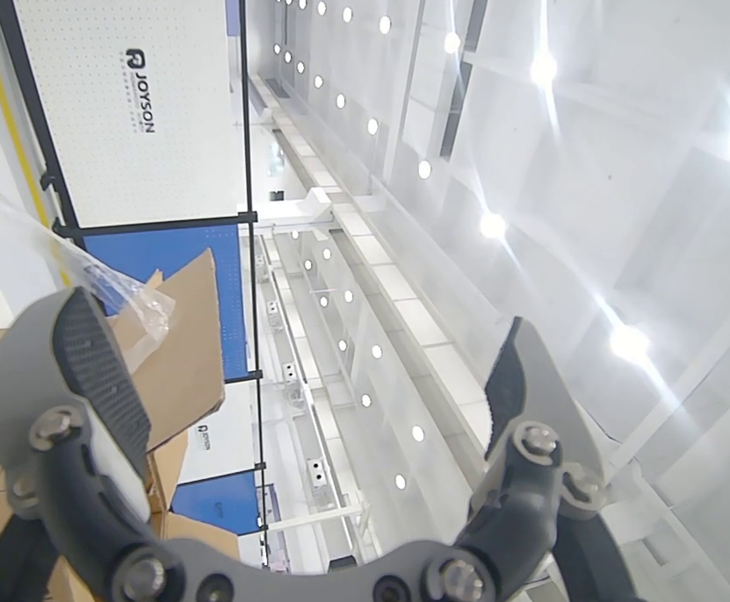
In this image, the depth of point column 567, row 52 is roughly 262 inches.
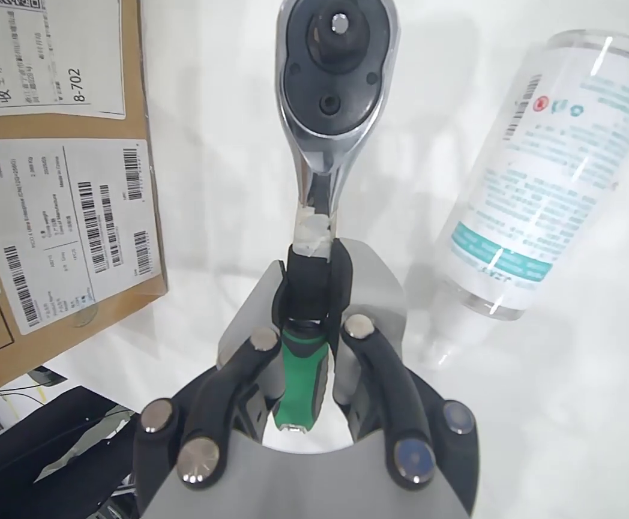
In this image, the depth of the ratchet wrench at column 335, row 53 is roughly 3 inches.
